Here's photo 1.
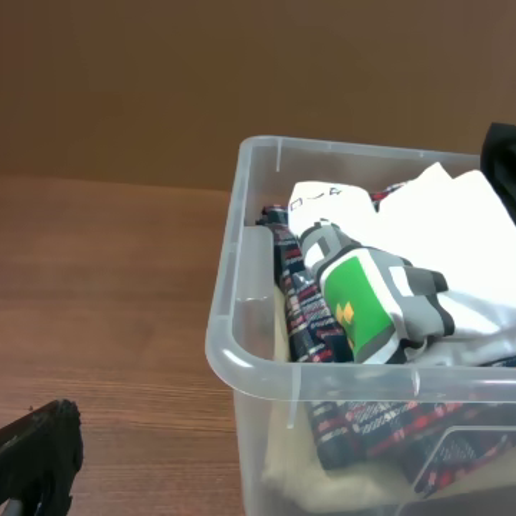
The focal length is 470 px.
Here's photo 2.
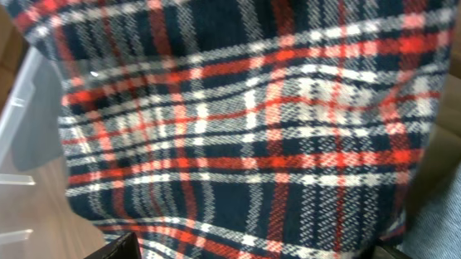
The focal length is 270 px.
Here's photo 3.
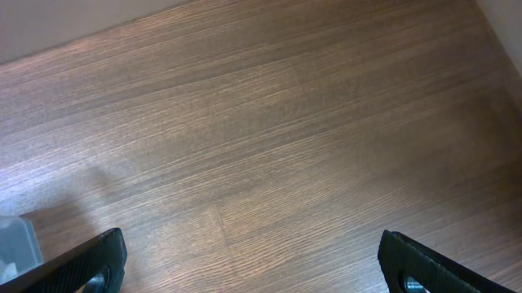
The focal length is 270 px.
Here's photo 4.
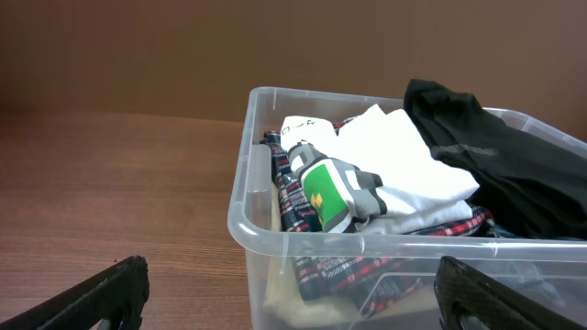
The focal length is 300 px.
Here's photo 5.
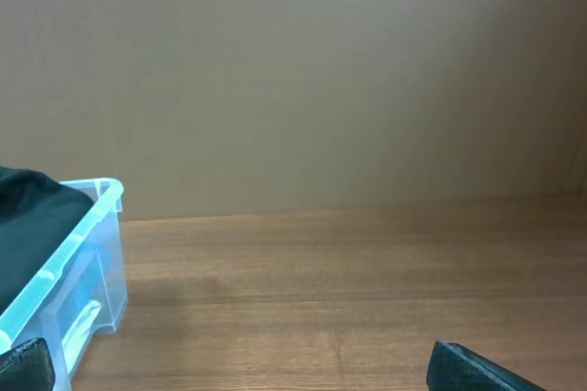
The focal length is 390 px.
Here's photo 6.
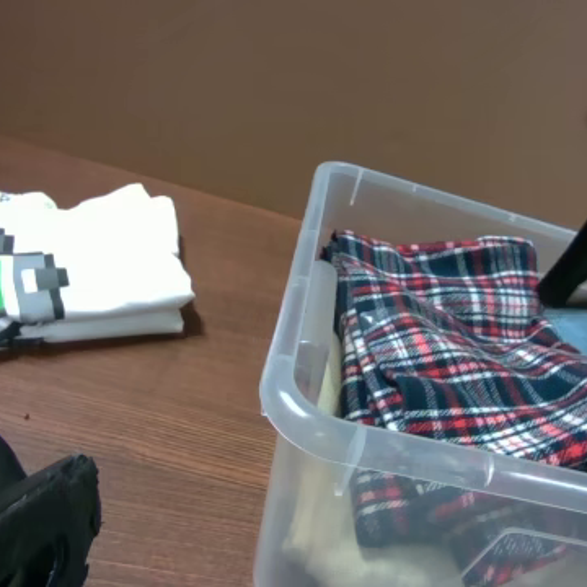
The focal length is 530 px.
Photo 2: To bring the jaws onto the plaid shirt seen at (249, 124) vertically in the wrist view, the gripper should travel 3.8 cm up.
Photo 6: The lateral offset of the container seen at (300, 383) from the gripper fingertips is 1.8 cm to the left.
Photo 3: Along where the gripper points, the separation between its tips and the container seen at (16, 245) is 16.1 cm.
